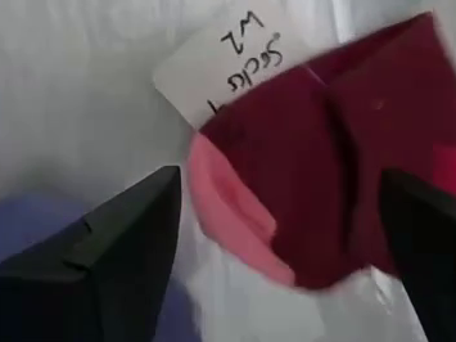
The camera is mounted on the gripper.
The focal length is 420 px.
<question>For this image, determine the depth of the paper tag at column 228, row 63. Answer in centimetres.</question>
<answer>14.3 cm</answer>
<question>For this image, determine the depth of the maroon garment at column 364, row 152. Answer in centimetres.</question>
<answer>14.3 cm</answer>
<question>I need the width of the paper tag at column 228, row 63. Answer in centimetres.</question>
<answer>2.6 cm</answer>
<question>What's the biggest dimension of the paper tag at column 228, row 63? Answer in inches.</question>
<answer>2.0 in</answer>
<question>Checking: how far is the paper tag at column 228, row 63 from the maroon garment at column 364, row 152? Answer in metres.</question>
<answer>0.056 m</answer>
